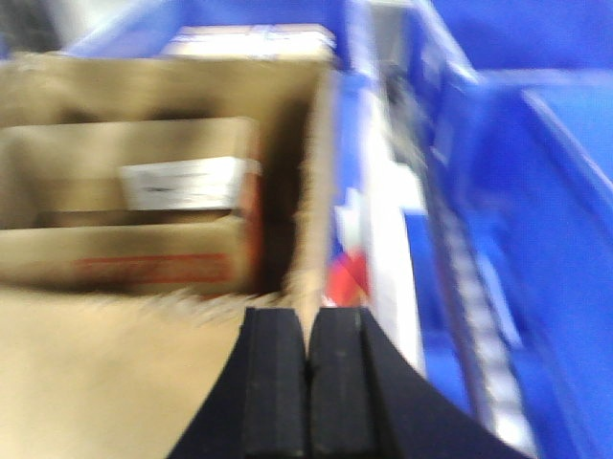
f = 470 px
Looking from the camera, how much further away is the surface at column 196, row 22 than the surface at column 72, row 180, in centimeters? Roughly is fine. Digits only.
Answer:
44
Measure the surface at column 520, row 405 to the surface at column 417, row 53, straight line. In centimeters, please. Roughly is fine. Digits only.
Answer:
54
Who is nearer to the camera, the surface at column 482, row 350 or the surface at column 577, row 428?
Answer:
surface at column 577, row 428
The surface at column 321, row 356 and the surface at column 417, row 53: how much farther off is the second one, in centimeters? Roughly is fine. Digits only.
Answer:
64
